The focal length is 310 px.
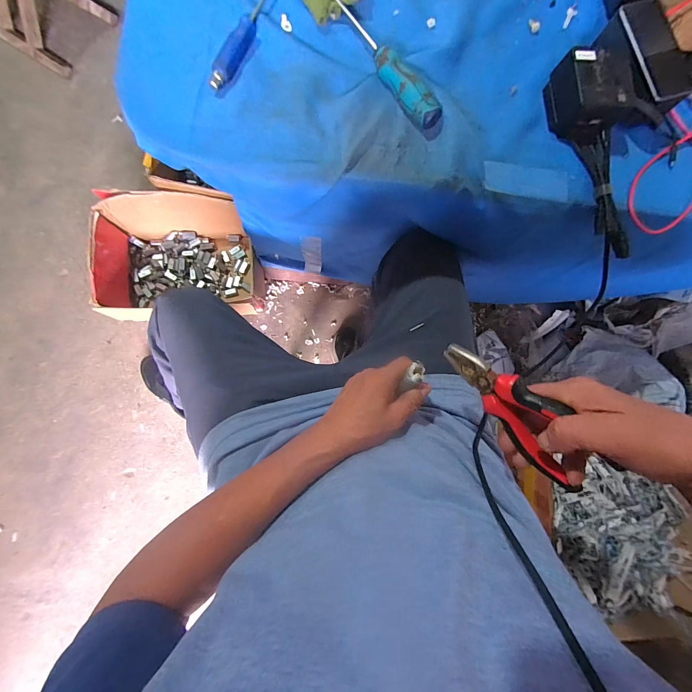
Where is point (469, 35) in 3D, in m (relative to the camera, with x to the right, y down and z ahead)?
(0.156, -0.392, 0.394)

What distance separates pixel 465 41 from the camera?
39.2 cm

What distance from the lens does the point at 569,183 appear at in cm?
39.2

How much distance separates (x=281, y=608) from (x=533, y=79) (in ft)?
2.073

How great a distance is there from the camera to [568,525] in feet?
2.382

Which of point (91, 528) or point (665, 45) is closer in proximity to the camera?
point (665, 45)

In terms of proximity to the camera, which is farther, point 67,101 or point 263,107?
point 67,101

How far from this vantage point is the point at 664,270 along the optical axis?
26.76 inches

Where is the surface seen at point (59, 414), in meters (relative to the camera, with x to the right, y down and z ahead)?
(-0.806, 0.193, 0.876)

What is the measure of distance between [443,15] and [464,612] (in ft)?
2.020

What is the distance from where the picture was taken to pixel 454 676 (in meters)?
0.152

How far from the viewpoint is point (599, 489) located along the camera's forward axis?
73.2 centimetres

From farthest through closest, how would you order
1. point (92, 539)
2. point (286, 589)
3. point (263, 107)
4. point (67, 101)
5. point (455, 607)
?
point (67, 101), point (92, 539), point (263, 107), point (286, 589), point (455, 607)

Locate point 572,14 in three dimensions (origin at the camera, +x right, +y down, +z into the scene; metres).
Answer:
(0.307, -0.450, 0.423)

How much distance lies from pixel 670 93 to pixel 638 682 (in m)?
0.561

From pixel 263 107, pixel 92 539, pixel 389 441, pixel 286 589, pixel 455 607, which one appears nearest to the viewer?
pixel 455 607

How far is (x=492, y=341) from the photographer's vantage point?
3.321ft

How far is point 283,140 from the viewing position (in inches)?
14.19

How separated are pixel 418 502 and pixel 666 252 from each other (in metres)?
0.789

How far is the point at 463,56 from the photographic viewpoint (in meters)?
0.390

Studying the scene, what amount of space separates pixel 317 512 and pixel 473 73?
1.756ft

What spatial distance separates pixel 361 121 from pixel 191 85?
0.194m

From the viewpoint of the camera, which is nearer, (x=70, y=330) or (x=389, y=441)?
(x=389, y=441)
